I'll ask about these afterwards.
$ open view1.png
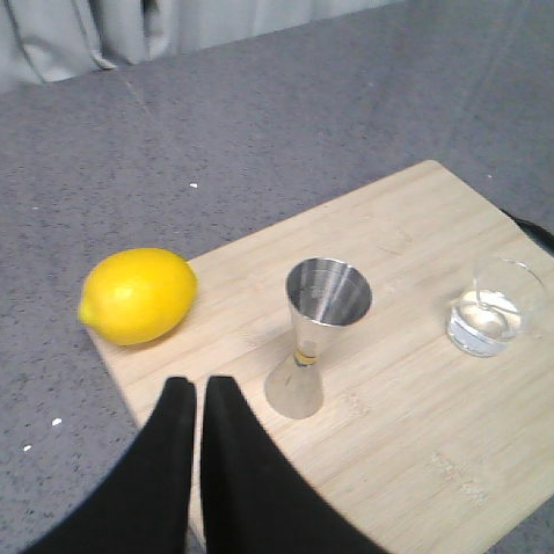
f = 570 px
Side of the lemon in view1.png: left.
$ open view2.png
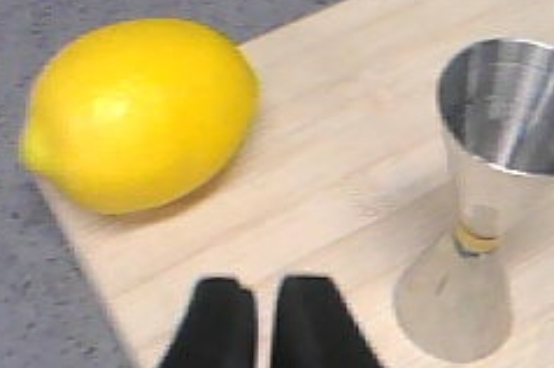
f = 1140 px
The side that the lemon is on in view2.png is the left.
